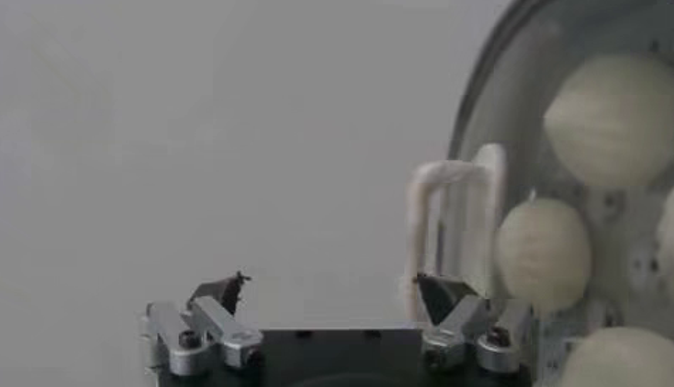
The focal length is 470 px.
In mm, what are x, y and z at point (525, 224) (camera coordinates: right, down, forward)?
(128, 21, 327)

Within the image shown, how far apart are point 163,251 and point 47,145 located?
0.17 metres

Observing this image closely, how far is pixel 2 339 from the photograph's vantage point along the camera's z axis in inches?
18.33

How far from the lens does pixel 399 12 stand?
0.54m

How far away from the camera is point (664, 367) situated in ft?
0.73

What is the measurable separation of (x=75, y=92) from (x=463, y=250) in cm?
42.3

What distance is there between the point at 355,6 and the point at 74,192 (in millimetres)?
375

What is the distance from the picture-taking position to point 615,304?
0.924ft

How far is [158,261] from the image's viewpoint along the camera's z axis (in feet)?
1.63

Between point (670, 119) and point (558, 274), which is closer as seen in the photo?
point (670, 119)

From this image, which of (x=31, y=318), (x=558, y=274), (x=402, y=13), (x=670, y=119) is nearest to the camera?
(x=670, y=119)

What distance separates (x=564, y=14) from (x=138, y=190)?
1.385ft

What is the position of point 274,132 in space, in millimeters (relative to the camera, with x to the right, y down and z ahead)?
(-71, -68, 519)

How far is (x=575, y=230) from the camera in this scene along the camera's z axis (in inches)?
12.15

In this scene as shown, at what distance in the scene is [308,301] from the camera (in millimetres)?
522

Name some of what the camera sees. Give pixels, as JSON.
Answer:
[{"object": "handle", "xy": [420, 227]}]

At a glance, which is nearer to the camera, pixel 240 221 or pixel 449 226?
pixel 449 226

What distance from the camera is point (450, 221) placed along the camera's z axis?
1.215ft
